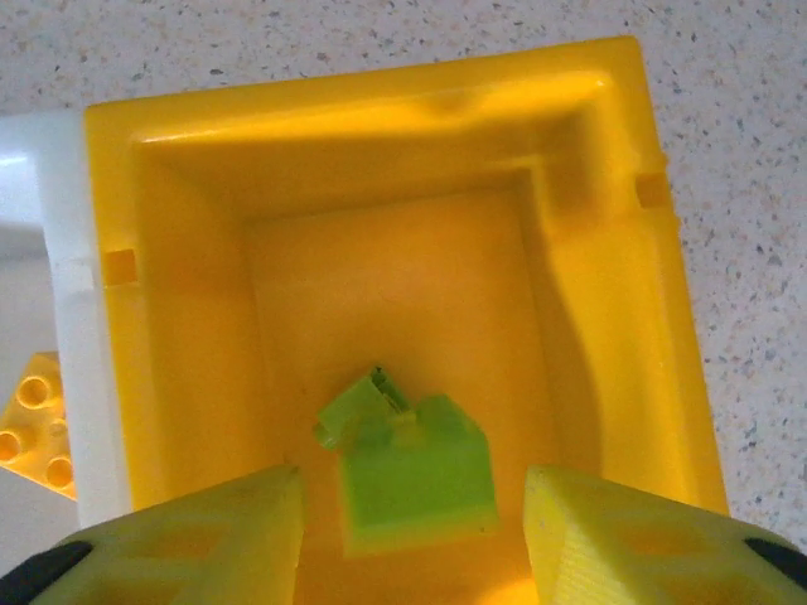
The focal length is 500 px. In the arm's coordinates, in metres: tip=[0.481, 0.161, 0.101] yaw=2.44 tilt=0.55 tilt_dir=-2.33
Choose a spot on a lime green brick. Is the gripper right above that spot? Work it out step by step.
Lime green brick: at (416, 473)
Going straight down, the gripper lands at: (407, 455)
Offset right in the image ≈ 0.002 m
Offset up in the image ≈ -0.005 m
Image right, in the arm's axes = (cos(yaw), sin(yaw)) = (cos(2.44), sin(2.44)) = (-0.764, 0.645)
Image up, in the arm's axes = (-sin(yaw), cos(yaw)) = (-0.645, -0.764)
Move = offset right × image right + offset up × image up = 0.002 × (-0.764, 0.645) + (-0.005) × (-0.645, -0.764) = (0.002, 0.005) m
Goal = tip + move = (0.481, 0.161) + (0.002, 0.005) = (0.483, 0.166) m
Length of the move = √(0.002² + 0.005²) = 0.005 m
Lined up (within 0.02 m)? 0.005 < 0.02, so yes
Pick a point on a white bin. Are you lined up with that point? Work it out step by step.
White bin: at (63, 252)
Going straight down, the gripper lands at: (407, 455)
Offset right in the image ≈ -0.071 m
Offset up in the image ≈ 0.046 m
Image right, in the arm's axes = (cos(yaw), sin(yaw)) = (cos(2.44), sin(2.44)) = (-0.764, 0.645)
Image up, in the arm's axes = (-sin(yaw), cos(yaw)) = (-0.645, -0.764)
Move = offset right × image right + offset up × image up = -0.071 × (-0.764, 0.645) + 0.046 × (-0.645, -0.764) = (0.025, -0.081) m
Goal = tip + move = (0.481, 0.161) + (0.025, -0.081) = (0.506, 0.080) m
Length of the move = √(0.025² + (-0.081)²) = 0.085 m
Lined up (within 0.02 m)? 0.085 ≥ 0.02, so no
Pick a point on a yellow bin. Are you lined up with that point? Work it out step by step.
Yellow bin: at (605, 290)
Going straight down, the gripper lands at: (407, 455)
Offset right in the image ≈ 0.050 m
Offset up in the image ≈ 0.041 m
Image right, in the arm's axes = (cos(yaw), sin(yaw)) = (cos(2.44), sin(2.44)) = (-0.764, 0.645)
Image up, in the arm's axes = (-sin(yaw), cos(yaw)) = (-0.645, -0.764)
Move = offset right × image right + offset up × image up = 0.050 × (-0.764, 0.645) + 0.041 × (-0.645, -0.764) = (-0.065, 0.001) m
Goal = tip + move = (0.481, 0.161) + (-0.065, 0.001) = (0.416, 0.162) m
Length of the move = √((-0.065)² + 0.001²) = 0.065 m
Lined up (within 0.02 m)? 0.065 ≥ 0.02, so no
